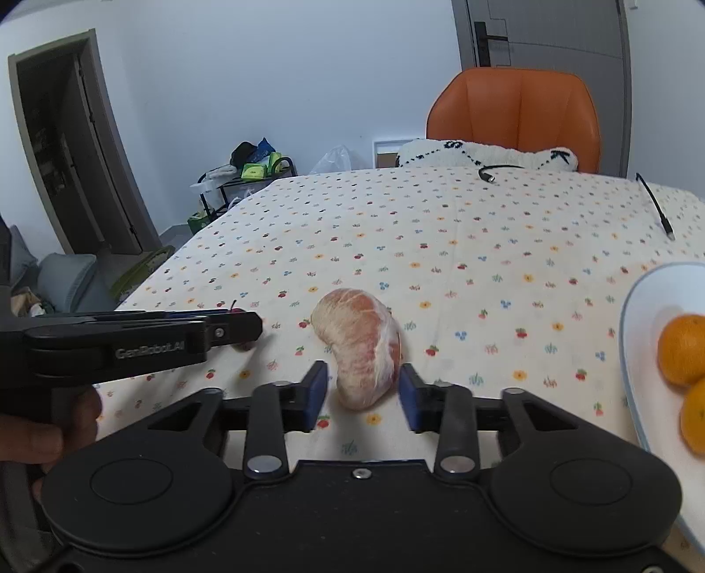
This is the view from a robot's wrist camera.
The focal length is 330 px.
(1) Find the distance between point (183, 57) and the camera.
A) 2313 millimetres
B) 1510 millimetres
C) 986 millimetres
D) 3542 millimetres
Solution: B
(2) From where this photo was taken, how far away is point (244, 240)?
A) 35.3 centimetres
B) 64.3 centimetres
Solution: A
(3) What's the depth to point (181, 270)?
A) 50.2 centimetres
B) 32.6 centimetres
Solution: B
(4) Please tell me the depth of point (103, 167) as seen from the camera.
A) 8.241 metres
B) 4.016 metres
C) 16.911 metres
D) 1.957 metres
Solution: D
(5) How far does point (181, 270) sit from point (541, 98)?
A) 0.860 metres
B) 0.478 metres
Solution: A
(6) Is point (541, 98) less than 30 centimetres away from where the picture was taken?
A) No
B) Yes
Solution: A
